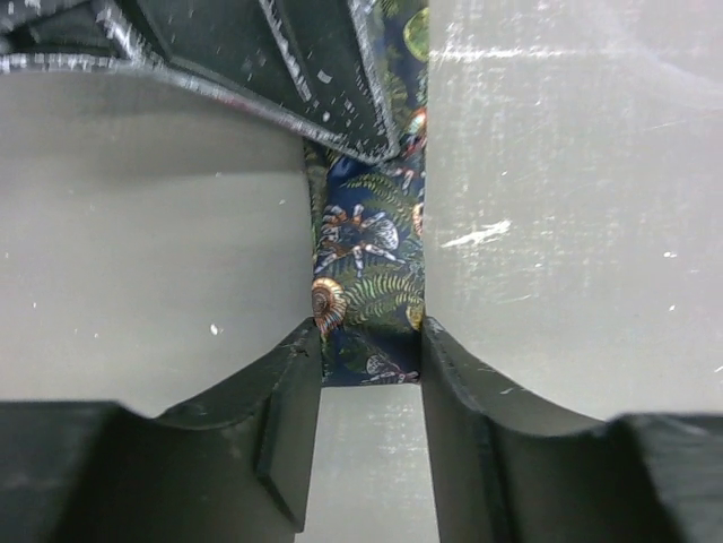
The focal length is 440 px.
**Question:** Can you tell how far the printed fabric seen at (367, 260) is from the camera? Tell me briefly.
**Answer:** Approximately 5.5 inches.

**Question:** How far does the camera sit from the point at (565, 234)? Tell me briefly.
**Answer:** Maybe 6.8 inches.

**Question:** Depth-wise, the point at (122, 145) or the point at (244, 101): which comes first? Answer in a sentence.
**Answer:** That's the point at (244, 101).

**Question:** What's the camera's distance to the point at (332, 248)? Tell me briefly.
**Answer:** About 5.6 inches.

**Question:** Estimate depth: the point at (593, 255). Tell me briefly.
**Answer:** About 6.8 inches.

